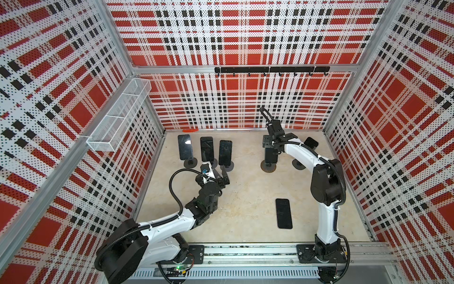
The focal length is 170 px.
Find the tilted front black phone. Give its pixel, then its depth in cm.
(284, 218), 84.3 cm
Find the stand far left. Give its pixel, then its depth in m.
(189, 163), 1.052 m
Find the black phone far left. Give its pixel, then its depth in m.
(183, 140), 0.992 m
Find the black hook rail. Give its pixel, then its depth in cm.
(310, 69), 89.4 cm
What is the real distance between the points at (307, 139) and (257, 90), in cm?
40.7
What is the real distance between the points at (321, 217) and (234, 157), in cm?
60.0
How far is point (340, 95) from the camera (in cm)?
105.1
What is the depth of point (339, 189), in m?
0.552
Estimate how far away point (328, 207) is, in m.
0.566
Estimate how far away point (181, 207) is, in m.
0.587
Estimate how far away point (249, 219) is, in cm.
85.2
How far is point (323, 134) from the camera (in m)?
1.228
